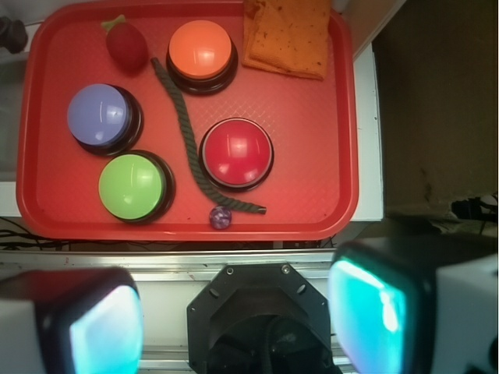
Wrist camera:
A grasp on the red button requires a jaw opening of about 3.2 in.
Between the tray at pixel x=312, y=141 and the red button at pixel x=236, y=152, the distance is 3.9 in.
